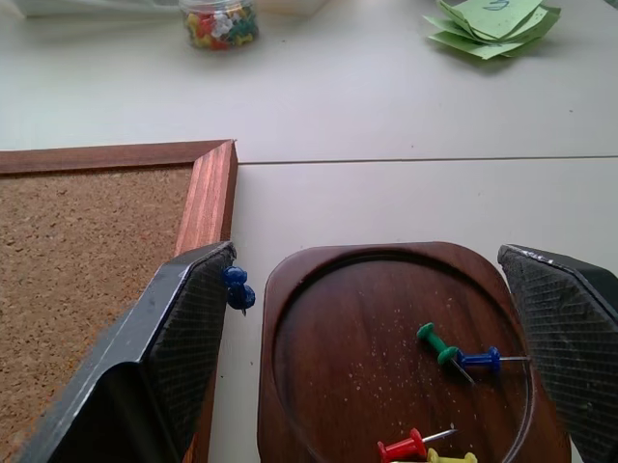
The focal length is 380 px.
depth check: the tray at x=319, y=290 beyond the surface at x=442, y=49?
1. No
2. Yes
1.
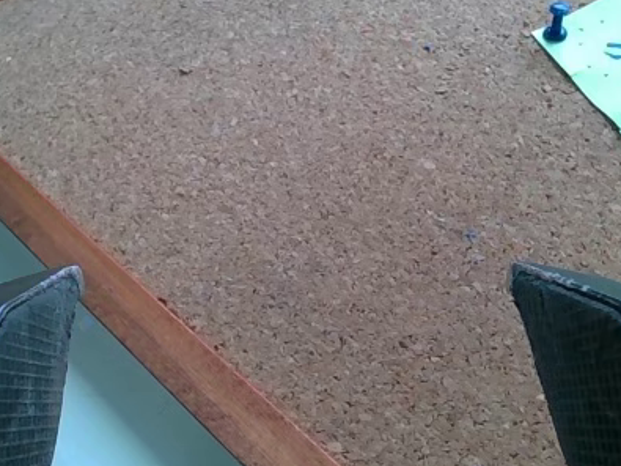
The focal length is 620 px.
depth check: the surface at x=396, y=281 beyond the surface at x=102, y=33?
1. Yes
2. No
2.
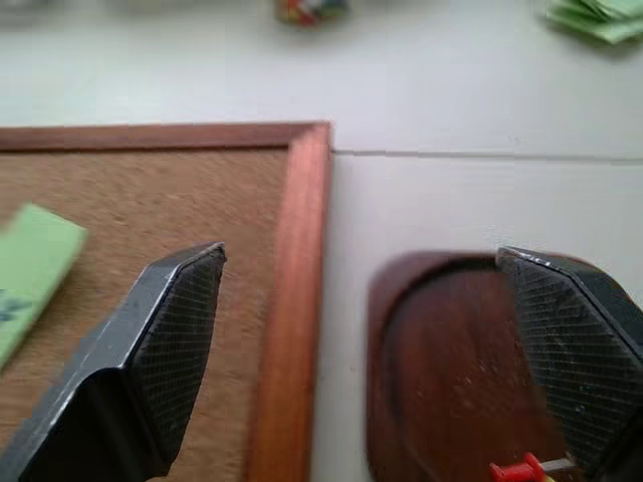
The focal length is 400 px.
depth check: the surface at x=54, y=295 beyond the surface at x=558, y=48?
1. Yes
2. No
2.
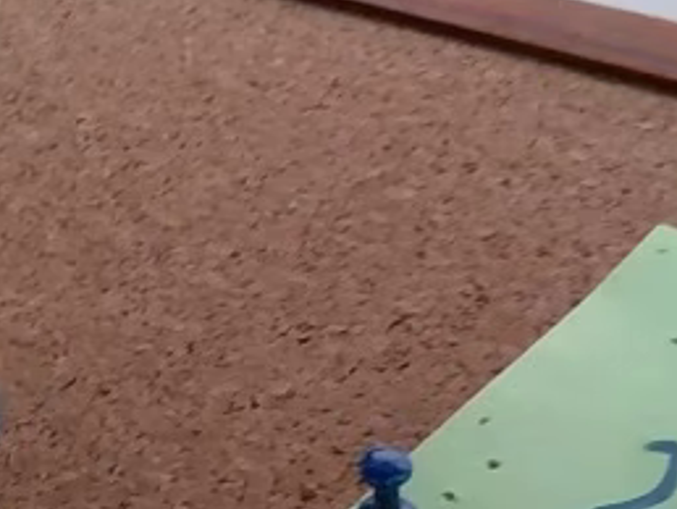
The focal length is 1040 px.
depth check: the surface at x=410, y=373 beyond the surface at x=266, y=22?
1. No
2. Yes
1.
